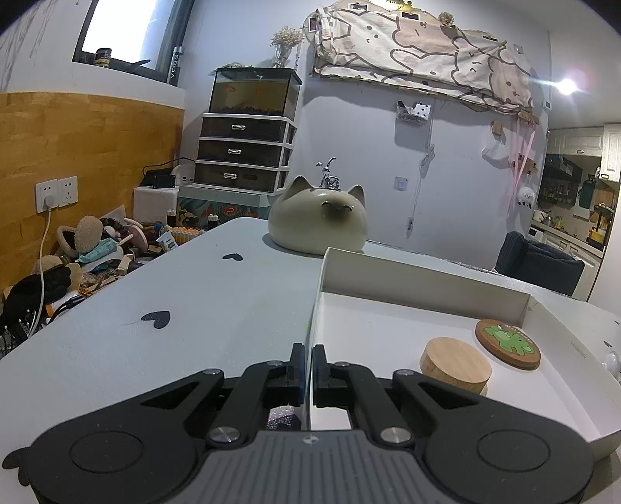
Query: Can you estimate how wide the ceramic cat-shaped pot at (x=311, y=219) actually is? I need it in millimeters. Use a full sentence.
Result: In reality, the ceramic cat-shaped pot at (x=311, y=219) is 109 millimeters wide.
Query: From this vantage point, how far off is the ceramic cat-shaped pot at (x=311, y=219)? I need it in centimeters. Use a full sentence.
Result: The ceramic cat-shaped pot at (x=311, y=219) has a depth from the camera of 44.8 centimeters.
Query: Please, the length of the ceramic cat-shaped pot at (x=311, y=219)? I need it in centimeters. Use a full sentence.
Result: The span of the ceramic cat-shaped pot at (x=311, y=219) along its longest direction is 16.3 centimeters.
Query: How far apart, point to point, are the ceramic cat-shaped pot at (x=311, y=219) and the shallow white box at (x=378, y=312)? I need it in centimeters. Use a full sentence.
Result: The ceramic cat-shaped pot at (x=311, y=219) and the shallow white box at (x=378, y=312) are 19.8 centimeters apart.
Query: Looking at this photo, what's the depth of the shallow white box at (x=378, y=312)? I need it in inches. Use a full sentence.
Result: The depth of the shallow white box at (x=378, y=312) is 12.7 inches.
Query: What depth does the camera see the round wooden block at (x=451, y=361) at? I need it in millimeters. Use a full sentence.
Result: The round wooden block at (x=451, y=361) is at a depth of 222 millimeters.
